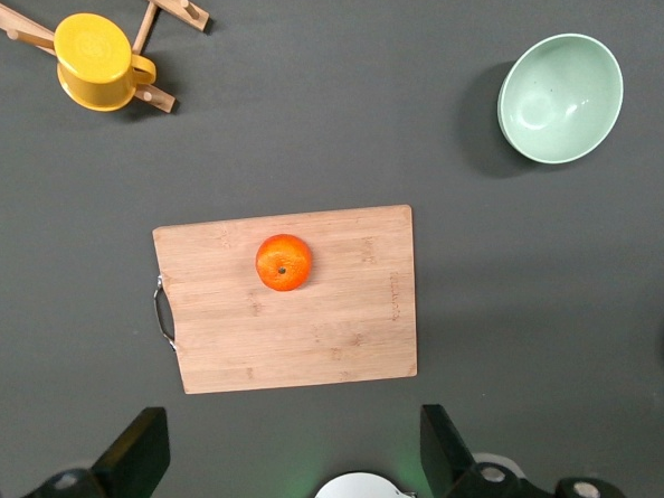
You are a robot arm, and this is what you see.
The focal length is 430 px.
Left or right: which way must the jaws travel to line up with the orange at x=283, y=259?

left

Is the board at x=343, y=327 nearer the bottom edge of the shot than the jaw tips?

no

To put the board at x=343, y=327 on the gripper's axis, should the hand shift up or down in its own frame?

down

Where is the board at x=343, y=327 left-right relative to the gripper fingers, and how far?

right: 1.5 inches

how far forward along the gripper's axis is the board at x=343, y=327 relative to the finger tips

around 16.6 inches

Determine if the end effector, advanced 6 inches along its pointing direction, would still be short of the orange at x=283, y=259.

yes

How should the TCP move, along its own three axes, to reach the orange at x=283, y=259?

left: 1.5 inches, up: 1.7 inches and forward: 13.9 inches

